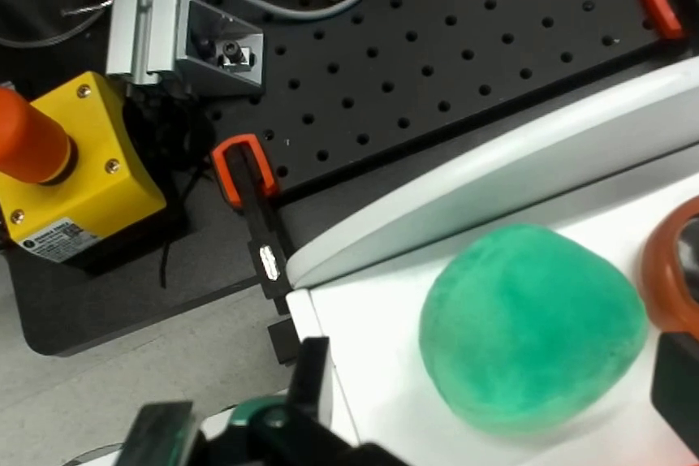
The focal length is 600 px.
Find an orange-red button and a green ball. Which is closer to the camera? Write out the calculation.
Orange-red button: at (3, 134), depth ~ 26.7 cm
Green ball: at (531, 329), depth ~ 16.1 cm
Depths: 16.1 < 26.7
Closer to the camera: green ball
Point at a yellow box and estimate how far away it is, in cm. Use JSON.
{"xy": [88, 138], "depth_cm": 31.0}
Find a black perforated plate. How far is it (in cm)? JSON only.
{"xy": [415, 89], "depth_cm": 35.1}
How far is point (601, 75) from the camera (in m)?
0.353
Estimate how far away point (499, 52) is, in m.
0.351
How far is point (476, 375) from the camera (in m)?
0.168
